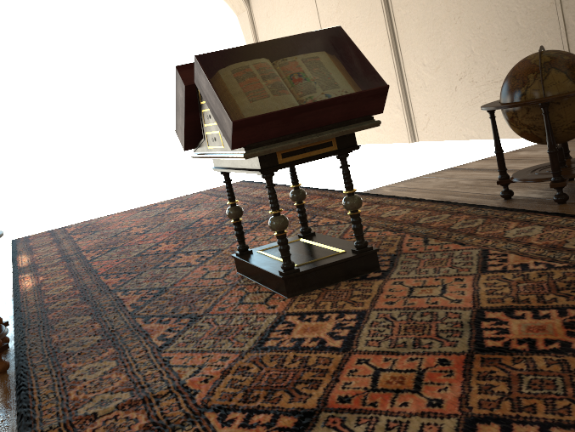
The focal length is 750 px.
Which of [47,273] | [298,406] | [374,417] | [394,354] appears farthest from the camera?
[47,273]

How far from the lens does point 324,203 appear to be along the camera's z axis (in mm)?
9893

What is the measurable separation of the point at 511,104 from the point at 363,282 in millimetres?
2507

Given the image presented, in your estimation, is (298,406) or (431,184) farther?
(431,184)

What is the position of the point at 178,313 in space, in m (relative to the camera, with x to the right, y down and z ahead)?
(-0.87, 0.77, 5.99)

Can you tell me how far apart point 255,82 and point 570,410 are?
322 cm

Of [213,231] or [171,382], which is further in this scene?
[213,231]

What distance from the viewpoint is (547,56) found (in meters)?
7.17

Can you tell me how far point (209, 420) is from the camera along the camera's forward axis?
12.6ft

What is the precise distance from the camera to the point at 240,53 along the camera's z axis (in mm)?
5726

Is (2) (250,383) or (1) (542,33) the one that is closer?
(2) (250,383)

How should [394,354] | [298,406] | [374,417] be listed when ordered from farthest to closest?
[394,354] > [298,406] > [374,417]

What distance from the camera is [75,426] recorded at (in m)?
4.10

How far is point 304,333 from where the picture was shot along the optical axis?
4.87 m

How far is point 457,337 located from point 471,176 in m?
5.71

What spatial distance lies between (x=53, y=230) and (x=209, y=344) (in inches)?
369

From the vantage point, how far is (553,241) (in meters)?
5.77

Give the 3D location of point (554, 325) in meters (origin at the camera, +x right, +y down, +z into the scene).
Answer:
(1.42, 0.58, 4.15)

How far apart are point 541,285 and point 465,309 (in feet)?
1.78

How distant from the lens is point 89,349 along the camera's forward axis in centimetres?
553

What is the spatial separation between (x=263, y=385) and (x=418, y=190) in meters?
5.82

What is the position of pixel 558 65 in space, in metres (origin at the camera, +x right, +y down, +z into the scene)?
(2.48, -1.39, 7.07)

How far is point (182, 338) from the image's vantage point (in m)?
5.29
